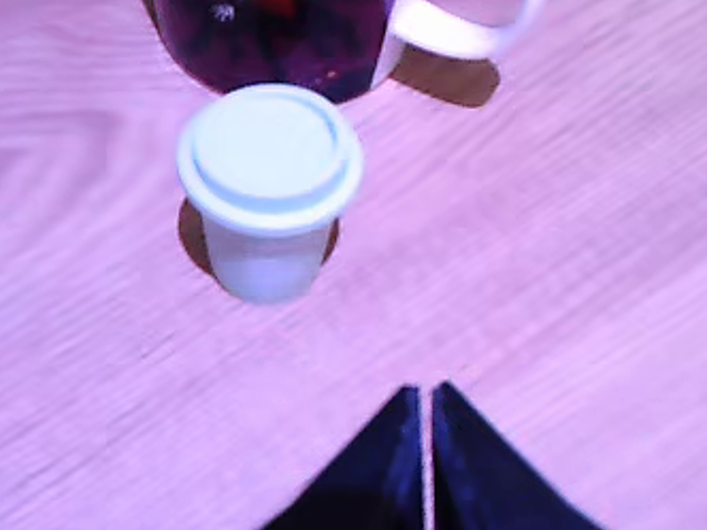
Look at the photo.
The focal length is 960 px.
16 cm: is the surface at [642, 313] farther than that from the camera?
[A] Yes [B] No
A

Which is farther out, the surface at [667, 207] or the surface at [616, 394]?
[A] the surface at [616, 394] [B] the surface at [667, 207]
B

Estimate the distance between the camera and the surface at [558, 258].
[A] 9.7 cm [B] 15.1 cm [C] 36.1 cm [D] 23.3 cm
D

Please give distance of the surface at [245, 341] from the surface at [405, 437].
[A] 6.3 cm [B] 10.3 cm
B

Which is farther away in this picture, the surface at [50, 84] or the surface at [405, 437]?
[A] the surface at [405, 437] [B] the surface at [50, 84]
B

